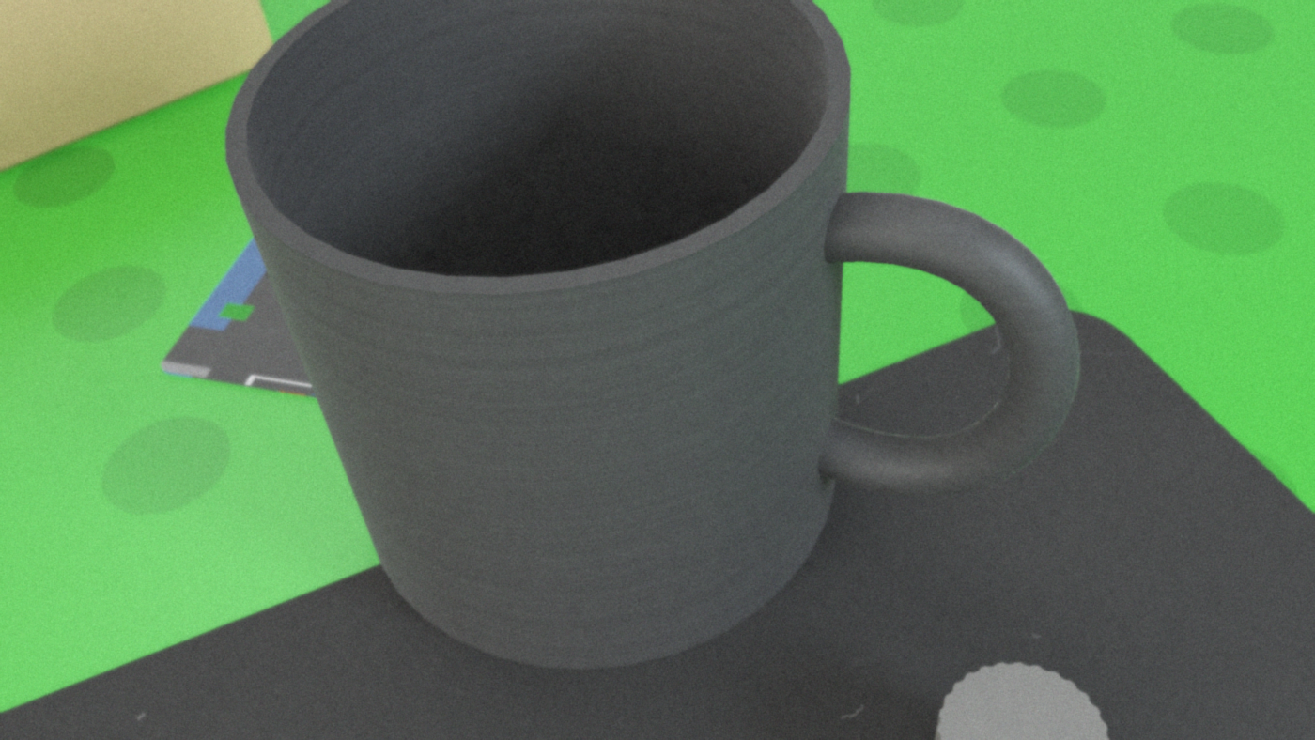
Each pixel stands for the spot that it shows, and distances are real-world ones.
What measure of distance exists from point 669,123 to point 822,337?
6.3cm

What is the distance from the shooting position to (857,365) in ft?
0.850

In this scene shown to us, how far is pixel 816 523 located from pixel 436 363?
0.087 metres

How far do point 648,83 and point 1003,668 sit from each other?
0.383ft

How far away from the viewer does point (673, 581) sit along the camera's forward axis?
200 mm

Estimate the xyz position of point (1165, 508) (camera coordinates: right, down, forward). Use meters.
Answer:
(0.091, 0.025, 0.228)

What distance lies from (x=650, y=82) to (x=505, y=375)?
86mm

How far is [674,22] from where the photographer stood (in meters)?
0.218

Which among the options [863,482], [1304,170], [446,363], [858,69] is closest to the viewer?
[446,363]

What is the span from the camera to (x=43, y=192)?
321mm

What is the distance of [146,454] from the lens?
0.256 meters

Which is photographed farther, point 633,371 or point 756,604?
point 756,604

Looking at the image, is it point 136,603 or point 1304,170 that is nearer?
point 136,603

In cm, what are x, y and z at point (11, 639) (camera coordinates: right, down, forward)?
(-11.5, 4.8, 22.7)

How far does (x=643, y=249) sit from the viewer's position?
0.851 feet

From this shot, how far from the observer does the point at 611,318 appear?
0.158 meters

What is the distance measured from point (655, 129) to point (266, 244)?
0.089 m

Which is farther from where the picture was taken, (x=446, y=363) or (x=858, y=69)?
(x=858, y=69)

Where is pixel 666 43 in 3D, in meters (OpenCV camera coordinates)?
(0.002, -0.057, 0.222)

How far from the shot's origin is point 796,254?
171 mm

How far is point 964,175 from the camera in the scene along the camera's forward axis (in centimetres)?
29.9

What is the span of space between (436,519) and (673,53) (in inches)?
3.58

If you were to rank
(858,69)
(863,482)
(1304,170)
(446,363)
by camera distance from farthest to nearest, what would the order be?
(858,69) > (1304,170) > (863,482) > (446,363)
